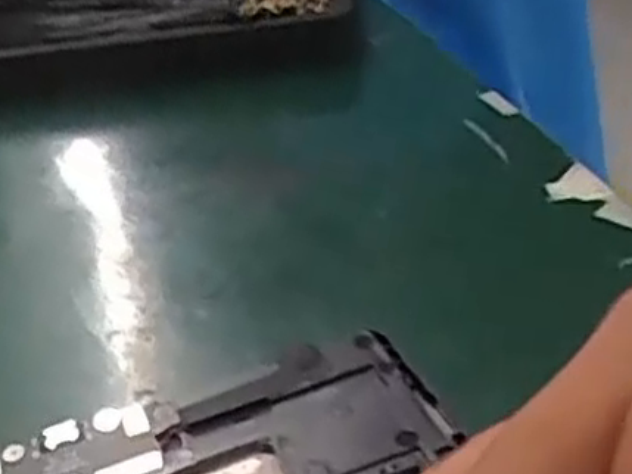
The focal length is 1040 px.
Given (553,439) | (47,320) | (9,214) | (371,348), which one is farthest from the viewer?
(9,214)

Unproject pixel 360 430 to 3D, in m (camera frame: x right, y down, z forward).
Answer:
(0.009, 0.039, 0.208)

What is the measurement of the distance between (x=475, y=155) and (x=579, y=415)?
0.713 ft

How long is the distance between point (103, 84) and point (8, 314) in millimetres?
143

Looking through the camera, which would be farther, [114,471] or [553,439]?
[114,471]

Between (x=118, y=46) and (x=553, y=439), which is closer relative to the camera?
(x=553, y=439)

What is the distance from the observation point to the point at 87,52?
0.43 metres

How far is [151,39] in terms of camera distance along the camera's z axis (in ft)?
1.43

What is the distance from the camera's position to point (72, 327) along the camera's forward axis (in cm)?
29.8

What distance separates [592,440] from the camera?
14.2 centimetres

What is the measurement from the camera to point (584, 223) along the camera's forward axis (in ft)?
1.04

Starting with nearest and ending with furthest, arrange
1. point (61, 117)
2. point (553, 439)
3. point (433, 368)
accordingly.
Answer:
point (553, 439) < point (433, 368) < point (61, 117)

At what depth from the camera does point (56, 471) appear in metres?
0.21

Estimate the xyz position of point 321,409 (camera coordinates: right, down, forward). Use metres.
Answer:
(0.001, 0.036, 0.217)

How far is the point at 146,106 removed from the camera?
416mm

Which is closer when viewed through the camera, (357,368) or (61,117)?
(357,368)

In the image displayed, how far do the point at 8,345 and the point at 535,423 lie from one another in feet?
0.62

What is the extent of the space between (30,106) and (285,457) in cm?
26.0

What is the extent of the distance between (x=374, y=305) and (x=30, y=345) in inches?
3.90

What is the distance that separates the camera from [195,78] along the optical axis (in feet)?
1.38

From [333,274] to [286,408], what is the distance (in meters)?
0.09

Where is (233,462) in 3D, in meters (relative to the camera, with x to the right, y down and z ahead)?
(-0.016, 0.045, 0.206)

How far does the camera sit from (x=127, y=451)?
0.21 meters
